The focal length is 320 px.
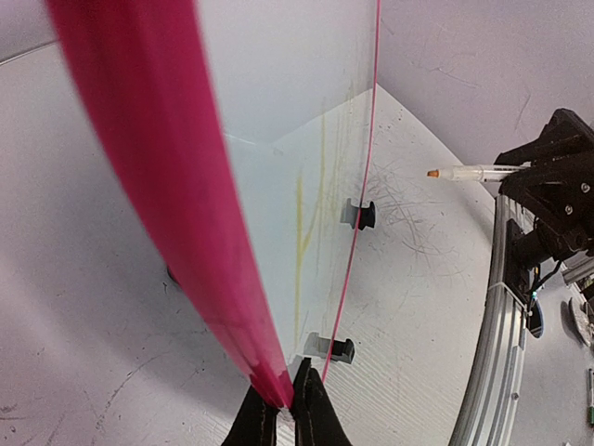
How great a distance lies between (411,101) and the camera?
63.9 centimetres

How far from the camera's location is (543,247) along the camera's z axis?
432 millimetres

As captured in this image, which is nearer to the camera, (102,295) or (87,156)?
(102,295)

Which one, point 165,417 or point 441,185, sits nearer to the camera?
point 165,417

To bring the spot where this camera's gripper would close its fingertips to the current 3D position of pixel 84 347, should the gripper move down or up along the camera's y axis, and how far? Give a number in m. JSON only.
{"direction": "down", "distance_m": 0.042}

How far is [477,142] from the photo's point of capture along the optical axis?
599 mm

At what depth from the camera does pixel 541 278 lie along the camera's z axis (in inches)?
19.17

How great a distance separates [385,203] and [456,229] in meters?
0.15

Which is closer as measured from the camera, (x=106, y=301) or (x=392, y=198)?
(x=106, y=301)

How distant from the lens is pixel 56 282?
0.640ft

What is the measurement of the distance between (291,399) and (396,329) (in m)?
0.27

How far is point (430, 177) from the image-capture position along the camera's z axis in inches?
19.95

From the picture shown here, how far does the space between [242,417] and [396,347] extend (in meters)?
0.28

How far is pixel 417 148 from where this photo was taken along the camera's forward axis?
1.777 feet

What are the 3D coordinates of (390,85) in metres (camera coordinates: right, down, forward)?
(0.228, -0.297, 0.644)

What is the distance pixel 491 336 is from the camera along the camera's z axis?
1.177 feet

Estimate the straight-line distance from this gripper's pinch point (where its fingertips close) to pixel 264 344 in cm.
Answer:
4.4

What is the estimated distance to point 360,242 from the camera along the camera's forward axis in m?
0.35

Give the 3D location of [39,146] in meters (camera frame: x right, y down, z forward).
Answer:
(-0.246, -0.070, 0.240)

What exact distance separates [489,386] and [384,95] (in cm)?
55.9

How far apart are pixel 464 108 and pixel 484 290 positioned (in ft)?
1.27

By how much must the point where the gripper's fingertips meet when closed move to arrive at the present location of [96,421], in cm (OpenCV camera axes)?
(-13.4, 9.0, 6.6)

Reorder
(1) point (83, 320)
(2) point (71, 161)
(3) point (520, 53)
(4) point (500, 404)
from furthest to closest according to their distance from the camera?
(3) point (520, 53), (4) point (500, 404), (2) point (71, 161), (1) point (83, 320)

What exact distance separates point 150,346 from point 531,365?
548mm

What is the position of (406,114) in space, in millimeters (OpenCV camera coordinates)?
(244, -212, 601)

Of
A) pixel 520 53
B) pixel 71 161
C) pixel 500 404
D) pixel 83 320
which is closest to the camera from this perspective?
pixel 83 320

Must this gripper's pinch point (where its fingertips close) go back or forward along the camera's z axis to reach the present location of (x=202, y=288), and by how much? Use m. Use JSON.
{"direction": "back", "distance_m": 0.050}
